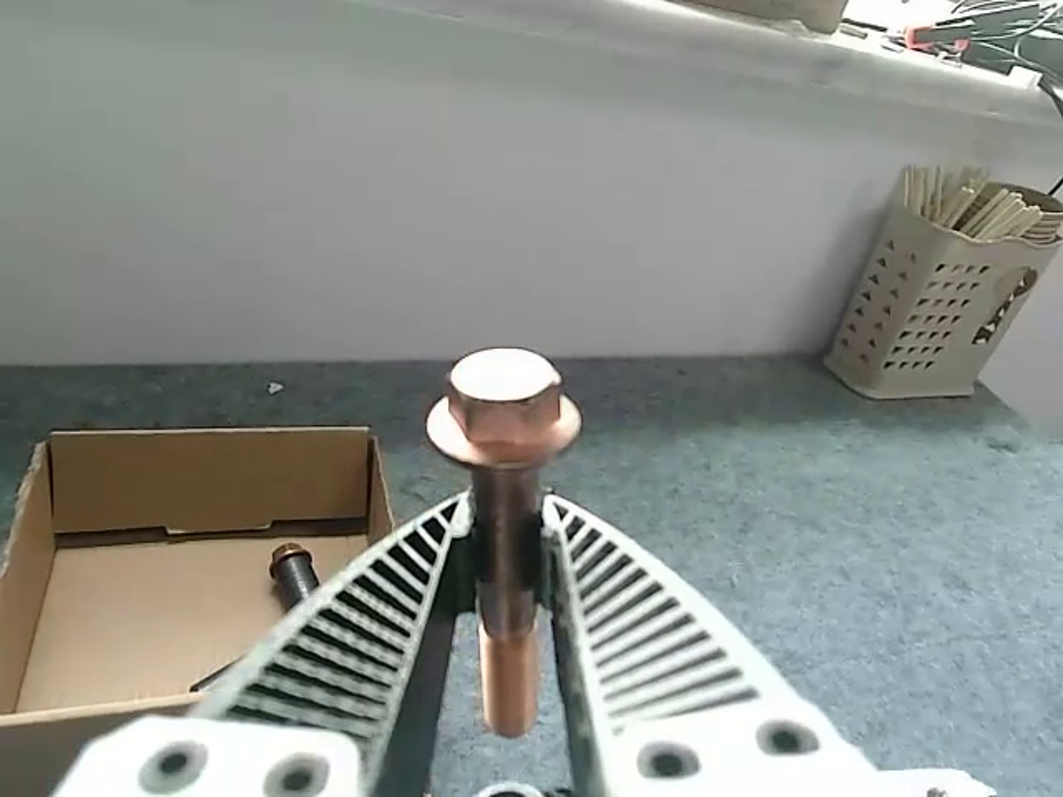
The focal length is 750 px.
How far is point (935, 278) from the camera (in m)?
0.605
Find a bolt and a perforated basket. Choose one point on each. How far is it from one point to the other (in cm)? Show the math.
Bolt: at (505, 498), depth ≈ 11.5 cm
Perforated basket: at (947, 281), depth ≈ 61.1 cm
Difference in the image plane ≈ 35.9 cm
Depth difference = 61.1 − 11.5 = 49.6 cm
Distance = √(difference in the image plane² + depth difference²) = √(35.9² + 49.6²) = 61.2 cm
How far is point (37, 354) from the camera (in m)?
0.468
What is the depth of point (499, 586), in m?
0.127
